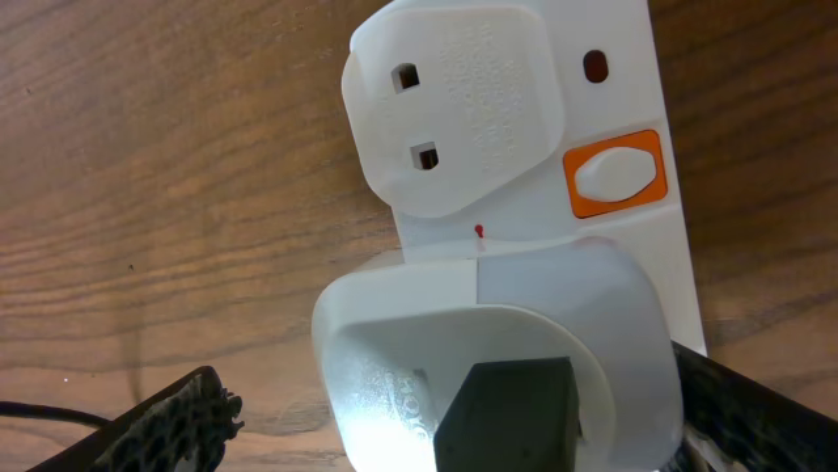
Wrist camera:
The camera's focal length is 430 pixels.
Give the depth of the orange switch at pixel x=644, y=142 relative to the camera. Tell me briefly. The estimated depth of the orange switch at pixel x=644, y=142 from the camera is 9.2 centimetres.
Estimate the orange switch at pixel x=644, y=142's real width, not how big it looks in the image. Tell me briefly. The true width of the orange switch at pixel x=644, y=142 is 2.2 centimetres.
